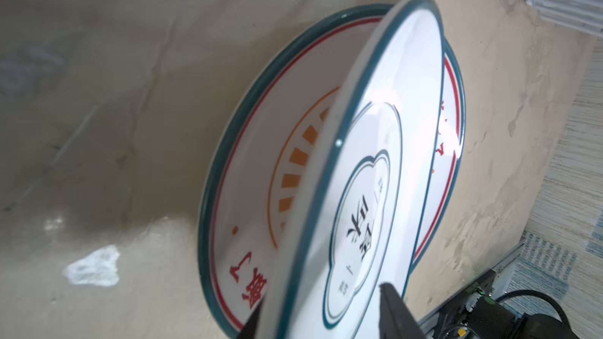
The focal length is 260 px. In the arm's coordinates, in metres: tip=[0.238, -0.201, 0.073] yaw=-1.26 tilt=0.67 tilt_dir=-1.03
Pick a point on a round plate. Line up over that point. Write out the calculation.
Round plate: at (261, 214)
Spot straight below the gripper: (323, 291)
Gap right in the picture ~ -0.003 m
Gap up in the picture ~ 0.009 m
Picture right, in the arm's axes = (cos(yaw), sin(yaw)) = (cos(-1.26), sin(-1.26)) = (0.306, -0.952)
Picture up, in the arm's axes = (-sin(yaw), cos(yaw)) = (0.952, 0.306)
Move = gap right * picture right + gap up * picture up = -0.003 * (0.306, -0.952) + 0.009 * (0.952, 0.306) = (0.008, 0.006) m
Goal = tip + move = (0.238, -0.201) + (0.008, 0.006) = (0.246, -0.195) m
Distance to move = sqrt(0.008**2 + 0.006**2) = 0.010 m
Lined up before moving (within 0.02 m)? 0.010 < 0.02, so yes
